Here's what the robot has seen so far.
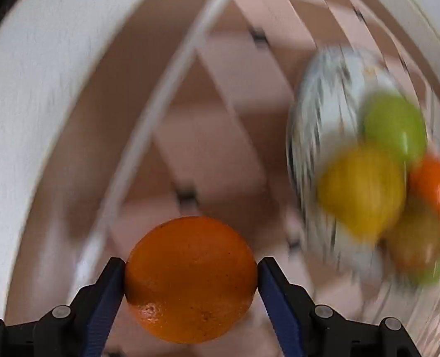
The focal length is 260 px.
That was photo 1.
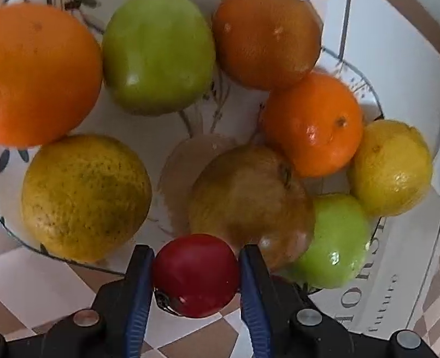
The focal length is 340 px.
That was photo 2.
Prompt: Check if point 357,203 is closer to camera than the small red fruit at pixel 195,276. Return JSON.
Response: {"estimate": false}

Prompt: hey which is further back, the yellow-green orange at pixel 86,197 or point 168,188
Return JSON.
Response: {"estimate": "point 168,188"}

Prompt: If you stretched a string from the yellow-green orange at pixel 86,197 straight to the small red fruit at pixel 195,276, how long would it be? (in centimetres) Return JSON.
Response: {"estimate_cm": 4.7}

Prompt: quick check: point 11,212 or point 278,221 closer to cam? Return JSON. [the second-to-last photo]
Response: {"estimate": "point 11,212"}

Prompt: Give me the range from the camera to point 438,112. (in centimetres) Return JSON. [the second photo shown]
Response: {"estimate_cm": 31.0}

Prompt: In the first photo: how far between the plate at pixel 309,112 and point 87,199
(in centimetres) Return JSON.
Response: {"estimate_cm": 14.4}

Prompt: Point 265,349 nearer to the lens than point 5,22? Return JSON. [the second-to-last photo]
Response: {"estimate": false}

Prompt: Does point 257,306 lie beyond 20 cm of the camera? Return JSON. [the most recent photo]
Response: {"estimate": false}

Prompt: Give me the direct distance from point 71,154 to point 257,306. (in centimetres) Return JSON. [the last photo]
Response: {"estimate_cm": 8.3}

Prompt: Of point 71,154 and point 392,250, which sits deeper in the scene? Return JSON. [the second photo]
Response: {"estimate": "point 392,250"}

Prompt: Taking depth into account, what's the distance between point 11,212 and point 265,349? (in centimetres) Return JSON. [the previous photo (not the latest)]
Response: {"estimate_cm": 20.4}

